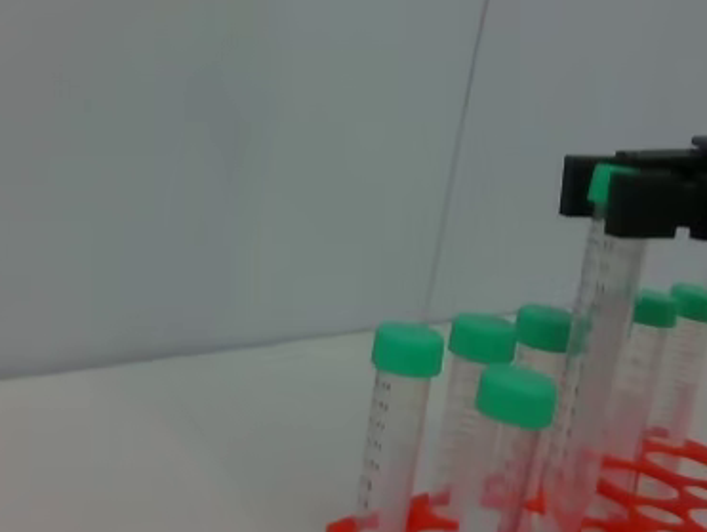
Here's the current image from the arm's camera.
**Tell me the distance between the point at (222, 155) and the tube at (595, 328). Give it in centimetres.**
around 31.8 centimetres

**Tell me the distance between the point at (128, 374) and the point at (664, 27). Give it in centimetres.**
around 49.2 centimetres

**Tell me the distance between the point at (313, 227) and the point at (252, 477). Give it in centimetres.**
around 21.0 centimetres

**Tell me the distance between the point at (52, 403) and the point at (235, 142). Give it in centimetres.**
around 17.3 centimetres

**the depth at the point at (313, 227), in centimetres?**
around 68.6 centimetres

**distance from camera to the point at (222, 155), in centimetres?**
around 62.0 centimetres

